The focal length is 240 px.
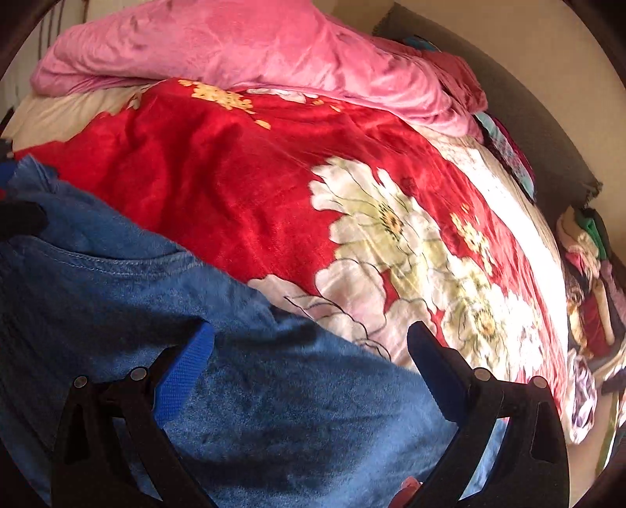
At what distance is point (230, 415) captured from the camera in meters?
0.099

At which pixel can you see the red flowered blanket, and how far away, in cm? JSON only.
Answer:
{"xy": [274, 188], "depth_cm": 15.6}

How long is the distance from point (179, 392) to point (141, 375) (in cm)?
1.7

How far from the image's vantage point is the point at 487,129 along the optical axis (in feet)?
3.002

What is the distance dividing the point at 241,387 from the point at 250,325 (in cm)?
3.5

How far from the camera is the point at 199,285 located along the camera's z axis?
0.116 meters

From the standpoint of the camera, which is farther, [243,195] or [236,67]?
[236,67]

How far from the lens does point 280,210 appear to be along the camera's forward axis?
15.5cm

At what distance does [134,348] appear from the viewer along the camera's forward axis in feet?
0.293

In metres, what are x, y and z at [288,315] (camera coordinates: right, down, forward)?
(-0.013, 0.033, 0.134)

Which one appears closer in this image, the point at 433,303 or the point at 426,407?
the point at 426,407

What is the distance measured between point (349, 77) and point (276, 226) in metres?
0.353

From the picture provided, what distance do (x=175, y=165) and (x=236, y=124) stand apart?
63 millimetres

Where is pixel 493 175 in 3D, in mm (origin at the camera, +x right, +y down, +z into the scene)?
(654, -294, 639)

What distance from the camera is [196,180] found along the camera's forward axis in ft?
0.499

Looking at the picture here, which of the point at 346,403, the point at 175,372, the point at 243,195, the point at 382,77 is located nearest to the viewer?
the point at 175,372

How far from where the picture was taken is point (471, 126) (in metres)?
0.862

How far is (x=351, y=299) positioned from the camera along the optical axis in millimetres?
153
